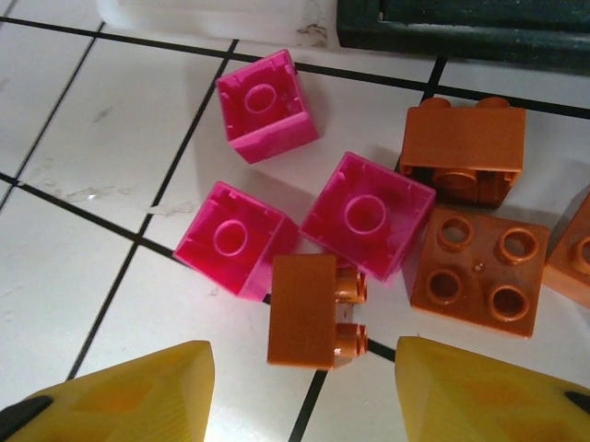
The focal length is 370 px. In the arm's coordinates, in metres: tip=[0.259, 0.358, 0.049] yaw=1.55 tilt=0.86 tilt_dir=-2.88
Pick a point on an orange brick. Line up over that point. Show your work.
Orange brick: pixel (309, 308)
Spot straight below the gripper: (309, 358)
Error right in the picture ≈ 0.001 m
Error up in the picture ≈ 0.013 m
Picture right, in the arm's axes = (cos(yaw), sin(yaw)) = (cos(1.55), sin(1.55)) = (0.021, 1.000)
Picture up, in the arm's axes = (-sin(yaw), cos(yaw)) = (-1.000, 0.021)
Move = error right * picture right + error up * picture up = 0.001 * (0.021, 1.000) + 0.013 * (-1.000, 0.021) = (-0.013, 0.001) m
New position = tip + move = (0.259, 0.358) + (-0.013, 0.001) = (0.246, 0.359) m
Distance to move = sqrt((-0.013)^2 + 0.001^2) = 0.013 m
Lined up before moving (within 0.02 m)? 0.013 < 0.02, so yes
